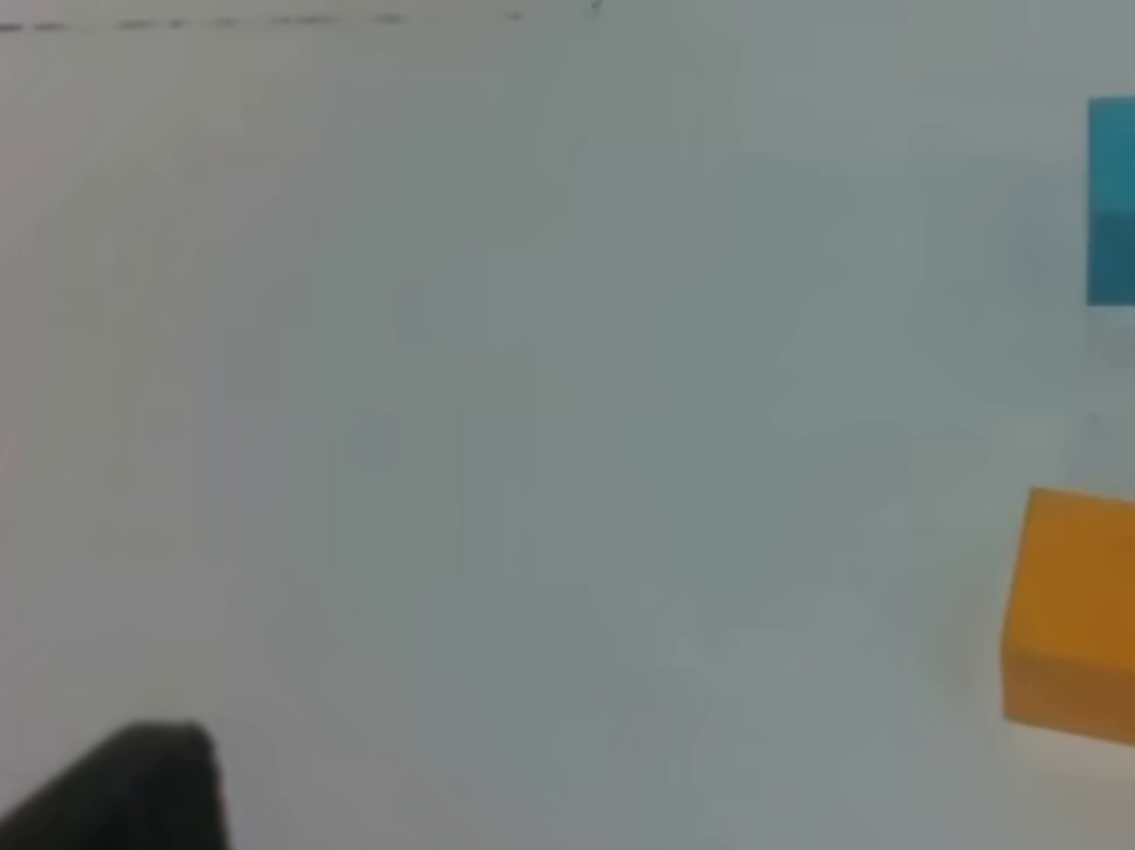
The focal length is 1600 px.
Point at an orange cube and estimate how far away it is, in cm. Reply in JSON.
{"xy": [1107, 619], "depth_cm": 34.6}
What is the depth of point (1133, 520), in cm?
35.8
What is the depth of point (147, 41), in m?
0.583
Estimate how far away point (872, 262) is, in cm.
46.7
